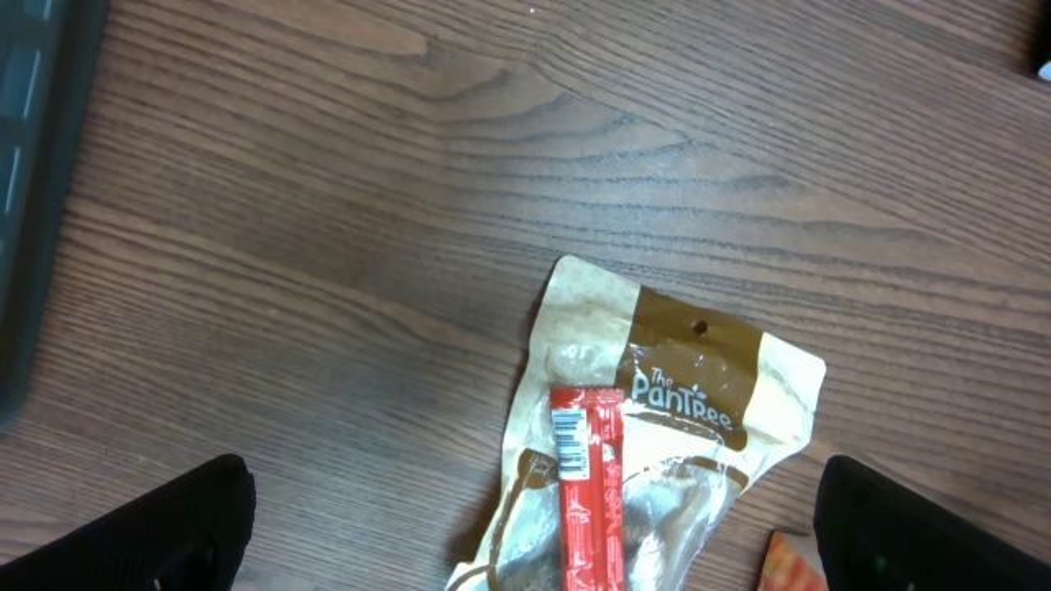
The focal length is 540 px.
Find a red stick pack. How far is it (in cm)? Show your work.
Location: (585, 407)
Edges: (560, 489), (621, 489)
Span in pixels = 621 - 560 = 61 px
Physical span ~ 2.8 cm
Depth = focal length * physical span / span in pixels = 540 * 2.8 / 61 = 24.8 cm
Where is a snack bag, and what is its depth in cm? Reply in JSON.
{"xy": [720, 384], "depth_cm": 25.7}
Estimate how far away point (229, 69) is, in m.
0.24
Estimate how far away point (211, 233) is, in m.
0.25
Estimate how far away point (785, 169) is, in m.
0.26
